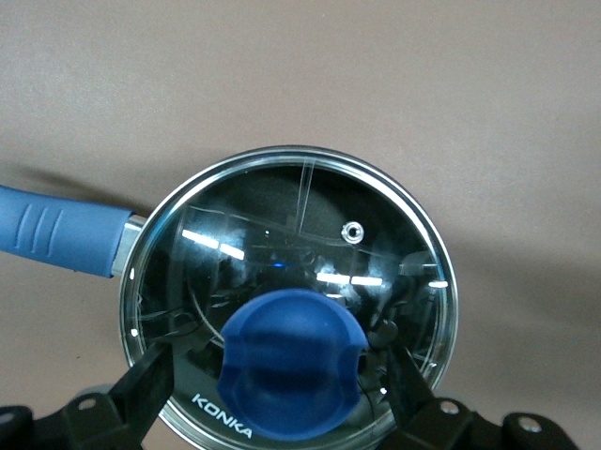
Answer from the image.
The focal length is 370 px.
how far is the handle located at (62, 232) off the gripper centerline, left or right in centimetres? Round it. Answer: left: 11 centimeters
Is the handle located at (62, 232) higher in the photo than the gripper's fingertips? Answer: yes
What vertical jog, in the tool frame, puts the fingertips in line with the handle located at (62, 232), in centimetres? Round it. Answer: up: 6 centimeters
